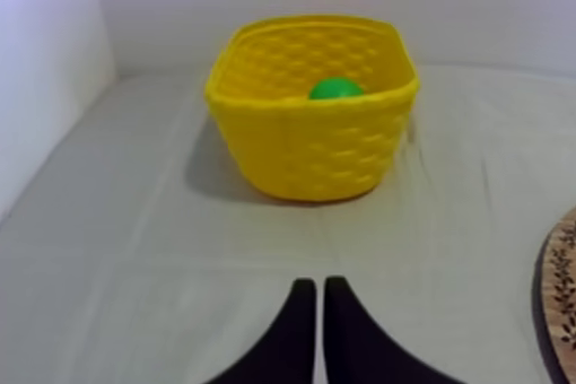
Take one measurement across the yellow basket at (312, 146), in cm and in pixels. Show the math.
Actual size ≈ 17.7 cm
Edge pixels: (210, 108), (410, 108)
Size in the image = 410 − 210 = 200 px
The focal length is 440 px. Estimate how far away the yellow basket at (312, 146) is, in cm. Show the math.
Distance = focal length × actual size ÷ size in the image = 440 × 17.7 ÷ 200 = 38.9 cm
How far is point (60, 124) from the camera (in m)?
0.58
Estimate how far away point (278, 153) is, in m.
0.39
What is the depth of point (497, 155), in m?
0.48
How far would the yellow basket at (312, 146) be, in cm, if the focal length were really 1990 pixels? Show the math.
Distance = focal length × actual size ÷ size in the image = 1990 × 17.7 ÷ 200 = 176.1 cm
